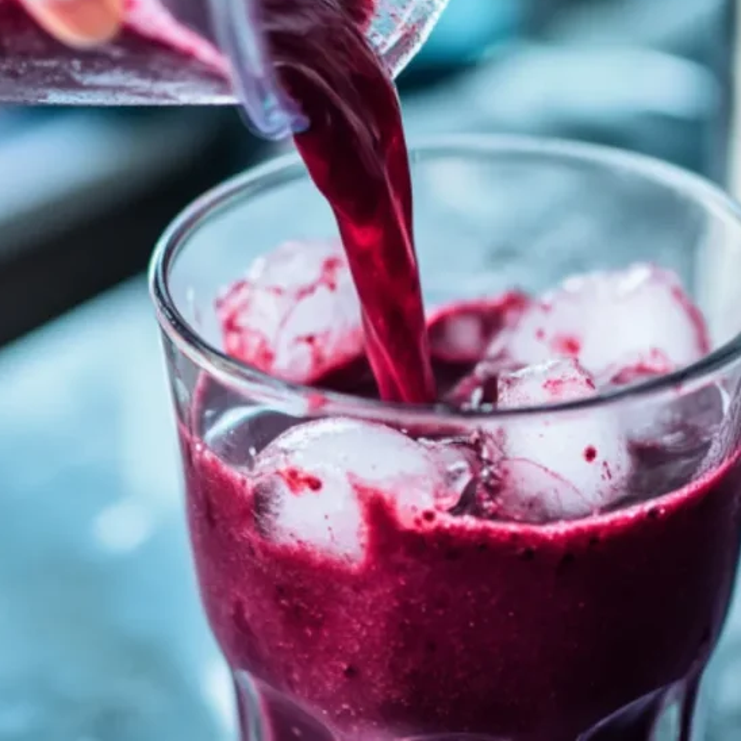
I need the length of the ice cube at 607,325. Measure in cm. Roughly is fine. Format: JSON
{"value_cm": 3}

